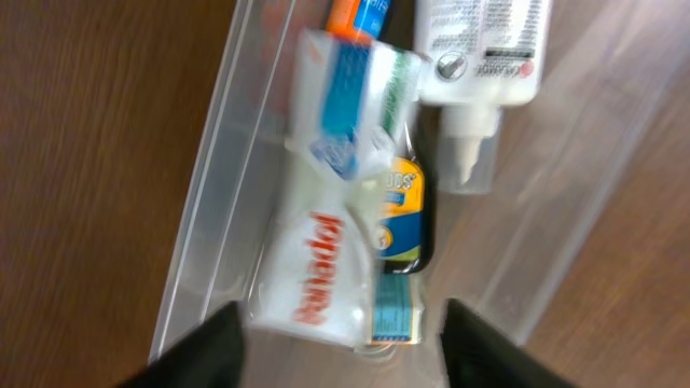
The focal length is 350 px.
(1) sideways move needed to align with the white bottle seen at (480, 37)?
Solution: 2.5 inches to the right
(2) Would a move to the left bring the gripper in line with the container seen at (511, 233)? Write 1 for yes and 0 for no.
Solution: 0
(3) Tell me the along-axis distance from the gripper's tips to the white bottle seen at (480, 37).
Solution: 4.3 inches
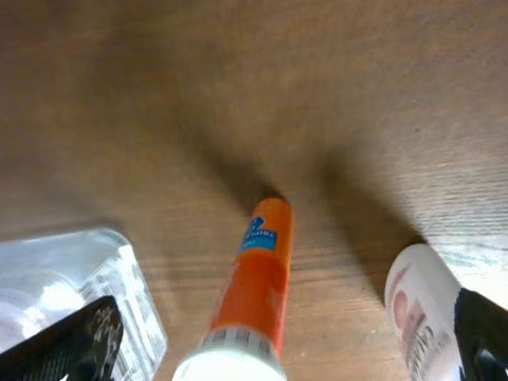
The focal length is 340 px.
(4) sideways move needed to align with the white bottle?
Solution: 3.2 inches to the right
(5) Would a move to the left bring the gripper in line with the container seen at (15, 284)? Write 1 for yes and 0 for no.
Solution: 1
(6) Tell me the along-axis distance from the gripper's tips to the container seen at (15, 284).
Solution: 2.0 inches
